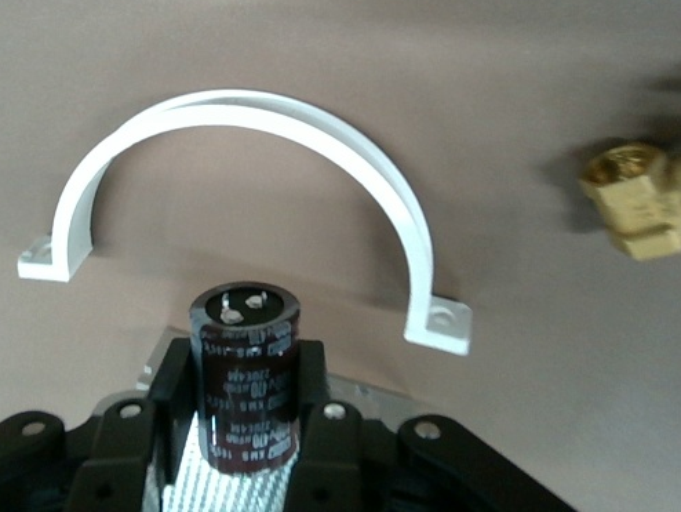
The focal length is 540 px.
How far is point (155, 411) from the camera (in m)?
0.12
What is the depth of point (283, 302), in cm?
14.8
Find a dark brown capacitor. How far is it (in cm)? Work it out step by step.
Pixel: (244, 322)
Edges: (244, 283), (244, 472)
Size in pixels = 472 - 283 = 189 px
Actual size ~ 5.0 cm
Distance = focal length * actual size / size in pixels = 540 * 5.0 / 189 = 14.3 cm
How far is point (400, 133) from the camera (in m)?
0.20
